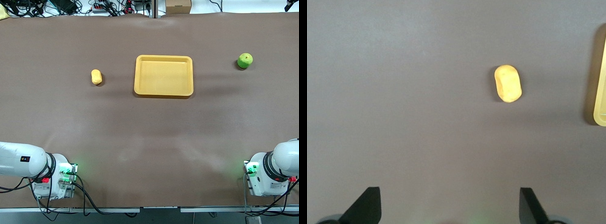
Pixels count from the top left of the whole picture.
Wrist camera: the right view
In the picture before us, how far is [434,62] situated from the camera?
60.6cm

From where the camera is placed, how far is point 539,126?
2.071 feet

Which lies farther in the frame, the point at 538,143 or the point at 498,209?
the point at 498,209

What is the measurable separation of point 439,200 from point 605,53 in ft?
1.96

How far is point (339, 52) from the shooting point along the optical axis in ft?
2.01

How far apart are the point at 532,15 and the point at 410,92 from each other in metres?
0.36

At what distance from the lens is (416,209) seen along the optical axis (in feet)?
2.34

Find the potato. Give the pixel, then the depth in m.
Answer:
(509, 84), 0.559 m

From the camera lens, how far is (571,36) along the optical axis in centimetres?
57.0

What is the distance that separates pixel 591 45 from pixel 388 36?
0.51 m

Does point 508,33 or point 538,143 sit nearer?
point 508,33

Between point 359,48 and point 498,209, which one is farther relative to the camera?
point 498,209

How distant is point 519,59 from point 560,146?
269 mm

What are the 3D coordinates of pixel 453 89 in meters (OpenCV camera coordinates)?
(-0.008, -0.060, 0.620)

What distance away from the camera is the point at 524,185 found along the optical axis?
2.216ft

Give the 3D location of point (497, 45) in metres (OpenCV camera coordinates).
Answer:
(0.102, -0.165, 0.587)

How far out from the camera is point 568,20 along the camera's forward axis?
56.2 cm

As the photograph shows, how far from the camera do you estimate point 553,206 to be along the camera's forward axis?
0.69 meters
